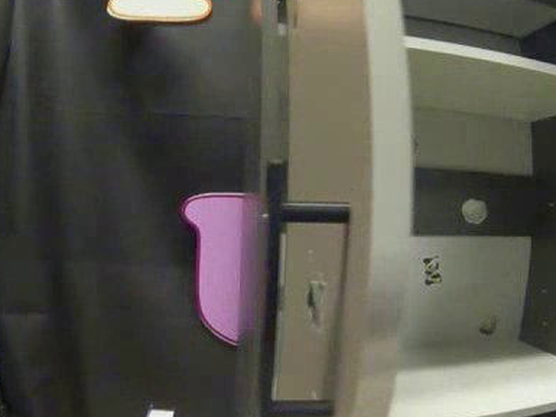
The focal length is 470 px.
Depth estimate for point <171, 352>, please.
About 724 mm
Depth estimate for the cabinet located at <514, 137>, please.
About 728 mm
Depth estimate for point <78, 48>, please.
About 686 mm
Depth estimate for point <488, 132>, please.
About 719 mm
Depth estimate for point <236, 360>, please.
About 742 mm
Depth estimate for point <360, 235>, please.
About 166 mm
